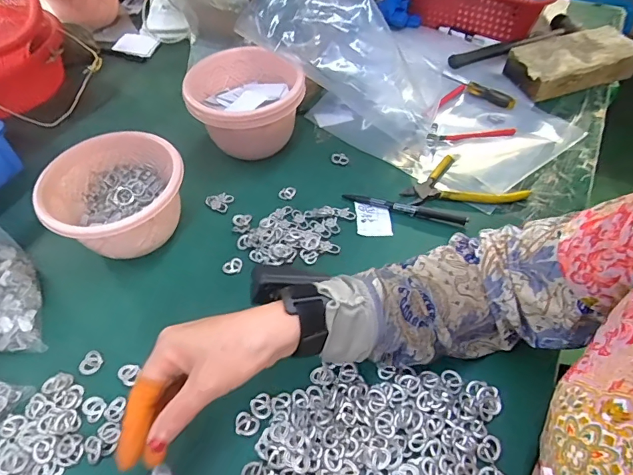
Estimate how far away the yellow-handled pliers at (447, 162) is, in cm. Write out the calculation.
Opposite edges: (401, 193), (531, 192)
Real size across the view ~ 16.6 cm
Size in the image = sqrt((531 - 401)**2 + (193 - 192)**2) = 130 px
Focal length ~ 430 px
Depth = focal length * real size / size in the image = 430 * 16.6 / 130 = 54.9 cm
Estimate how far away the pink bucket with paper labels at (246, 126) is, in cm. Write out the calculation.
Opposite edges: (182, 94), (304, 94)
Real size across the view ~ 16.5 cm
Size in the image = 304 - 182 = 122 px
Depth = focal length * real size / size in the image = 430 * 16.5 / 122 = 58.2 cm
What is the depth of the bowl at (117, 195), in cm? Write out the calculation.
Opposite edges: (32, 194), (180, 194)
Real size across the view ~ 16.7 cm
Size in the image = 180 - 32 = 148 px
Depth = focal length * real size / size in the image = 430 * 16.7 / 148 = 48.5 cm
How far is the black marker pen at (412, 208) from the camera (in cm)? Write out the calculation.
Opposite edges: (342, 197), (468, 221)
Real size across the view ~ 15.7 cm
Size in the image = sqrt((468 - 342)**2 + (221 - 197)**2) = 128 px
Depth = focal length * real size / size in the image = 430 * 15.7 / 128 = 52.7 cm
